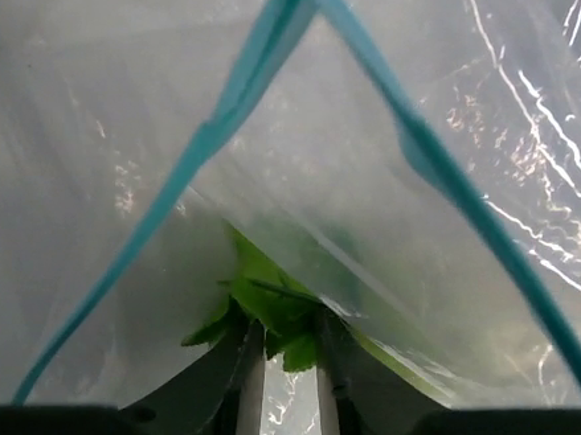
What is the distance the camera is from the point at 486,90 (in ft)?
0.55

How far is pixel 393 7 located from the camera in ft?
0.51

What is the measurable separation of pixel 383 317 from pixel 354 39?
8.3 cm

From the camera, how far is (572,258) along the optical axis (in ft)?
0.61

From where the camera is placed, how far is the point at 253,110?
0.452 feet

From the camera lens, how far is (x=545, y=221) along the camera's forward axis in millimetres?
180

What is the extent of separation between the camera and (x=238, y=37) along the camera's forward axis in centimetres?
13.8

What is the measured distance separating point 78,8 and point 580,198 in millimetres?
169

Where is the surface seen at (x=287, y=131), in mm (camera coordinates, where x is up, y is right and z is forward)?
(23, -1, 144)

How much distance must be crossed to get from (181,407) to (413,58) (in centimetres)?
12.5

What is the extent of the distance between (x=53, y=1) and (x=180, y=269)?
67mm

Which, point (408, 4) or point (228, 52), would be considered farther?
point (408, 4)

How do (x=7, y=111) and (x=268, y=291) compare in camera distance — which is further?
(x=268, y=291)

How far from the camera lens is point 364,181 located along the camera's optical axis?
0.15 meters

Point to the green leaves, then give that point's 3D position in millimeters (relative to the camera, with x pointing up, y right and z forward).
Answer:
[286,336], at (-31, -1, 133)

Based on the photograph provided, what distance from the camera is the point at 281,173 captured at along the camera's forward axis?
14.3 cm

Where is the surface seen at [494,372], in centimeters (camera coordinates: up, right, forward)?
(-5.5, 7.3, 17.8)

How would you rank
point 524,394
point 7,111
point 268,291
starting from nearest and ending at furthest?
1. point 7,111
2. point 268,291
3. point 524,394
